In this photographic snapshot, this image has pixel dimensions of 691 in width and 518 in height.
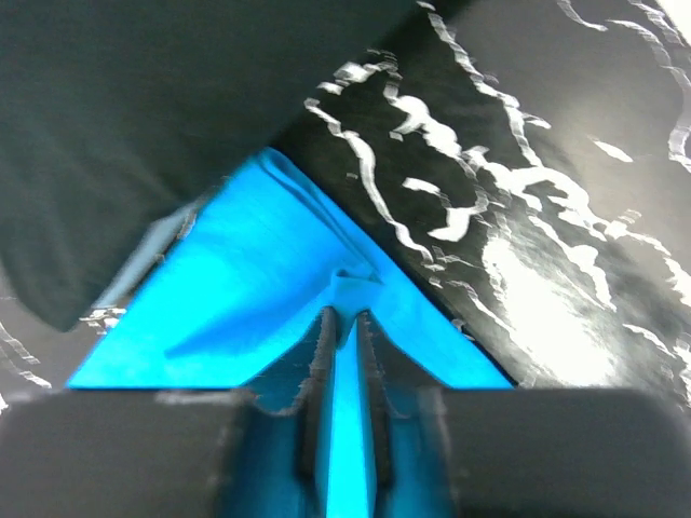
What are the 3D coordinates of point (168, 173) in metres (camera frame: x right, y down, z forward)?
(-0.060, -0.030, 0.139)

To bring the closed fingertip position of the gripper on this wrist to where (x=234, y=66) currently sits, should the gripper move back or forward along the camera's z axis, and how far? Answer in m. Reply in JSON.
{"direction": "back", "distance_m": 0.025}

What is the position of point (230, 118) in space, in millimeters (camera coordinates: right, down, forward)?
(-38, -46, 133)

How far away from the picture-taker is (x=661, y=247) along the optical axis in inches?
6.10

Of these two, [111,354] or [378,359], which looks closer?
[378,359]

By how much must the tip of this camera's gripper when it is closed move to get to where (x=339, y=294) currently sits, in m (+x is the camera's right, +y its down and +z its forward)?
(-0.003, -0.006, 0.032)

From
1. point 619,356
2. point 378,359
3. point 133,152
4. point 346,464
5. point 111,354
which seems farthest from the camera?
point 111,354

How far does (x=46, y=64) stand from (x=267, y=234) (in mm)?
96

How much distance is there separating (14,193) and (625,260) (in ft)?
0.785

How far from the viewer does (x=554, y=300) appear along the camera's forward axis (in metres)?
0.169

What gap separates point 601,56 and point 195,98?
0.136 metres

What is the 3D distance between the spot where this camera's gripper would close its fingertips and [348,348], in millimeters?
35

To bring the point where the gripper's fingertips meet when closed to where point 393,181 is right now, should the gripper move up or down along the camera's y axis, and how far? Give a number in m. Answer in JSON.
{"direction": "up", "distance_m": 0.053}

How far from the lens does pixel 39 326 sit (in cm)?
24.1

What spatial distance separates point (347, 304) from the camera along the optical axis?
178mm

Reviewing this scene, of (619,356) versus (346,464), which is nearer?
(619,356)

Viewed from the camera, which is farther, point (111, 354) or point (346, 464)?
point (111, 354)

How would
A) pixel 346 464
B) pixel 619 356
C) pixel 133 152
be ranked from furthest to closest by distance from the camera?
pixel 346 464, pixel 619 356, pixel 133 152

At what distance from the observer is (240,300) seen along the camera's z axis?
204mm

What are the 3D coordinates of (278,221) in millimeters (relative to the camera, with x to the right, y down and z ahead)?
(-32, -18, 187)

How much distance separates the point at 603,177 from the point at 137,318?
0.224 metres

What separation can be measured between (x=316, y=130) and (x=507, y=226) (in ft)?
0.282

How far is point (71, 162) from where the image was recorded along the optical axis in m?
0.143

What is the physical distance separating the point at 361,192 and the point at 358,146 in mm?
19

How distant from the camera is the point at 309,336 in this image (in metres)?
0.116

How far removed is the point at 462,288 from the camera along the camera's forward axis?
0.177 metres

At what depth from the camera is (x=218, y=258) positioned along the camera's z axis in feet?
0.652
